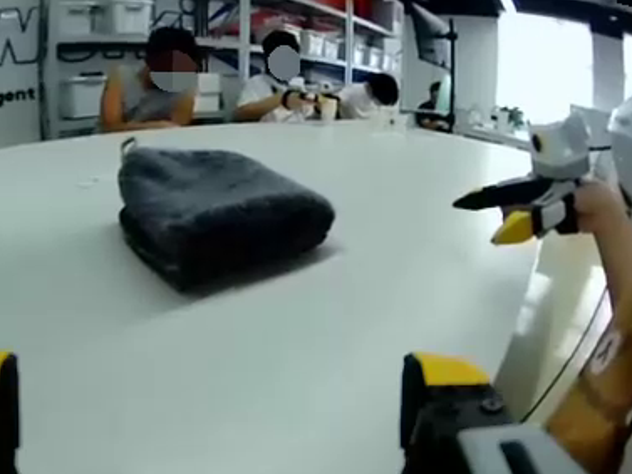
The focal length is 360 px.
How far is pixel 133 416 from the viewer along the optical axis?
15.3cm

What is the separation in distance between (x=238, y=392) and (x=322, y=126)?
1561 millimetres

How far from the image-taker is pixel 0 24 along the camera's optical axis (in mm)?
1312

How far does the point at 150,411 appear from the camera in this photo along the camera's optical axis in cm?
16.0

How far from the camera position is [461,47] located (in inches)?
211.35

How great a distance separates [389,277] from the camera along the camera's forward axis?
335 millimetres

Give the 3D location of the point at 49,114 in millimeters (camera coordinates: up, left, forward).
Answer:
(820, 1780, 1796)

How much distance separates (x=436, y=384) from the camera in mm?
97

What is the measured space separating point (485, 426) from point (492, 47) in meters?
6.716

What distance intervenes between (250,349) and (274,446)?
3.09 inches

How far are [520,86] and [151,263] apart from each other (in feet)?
20.914

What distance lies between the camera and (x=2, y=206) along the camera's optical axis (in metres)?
0.362

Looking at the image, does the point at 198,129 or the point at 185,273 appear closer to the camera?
the point at 185,273

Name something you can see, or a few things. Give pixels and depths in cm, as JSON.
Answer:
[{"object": "white table", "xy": [119, 399], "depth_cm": 16.0}, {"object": "dark grey towel", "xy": [222, 216], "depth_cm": 27.9}]

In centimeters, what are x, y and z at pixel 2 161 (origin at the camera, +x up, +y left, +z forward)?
(17.4, 76.7, 60.8)

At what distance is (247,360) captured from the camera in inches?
8.39

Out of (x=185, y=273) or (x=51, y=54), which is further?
(x=51, y=54)
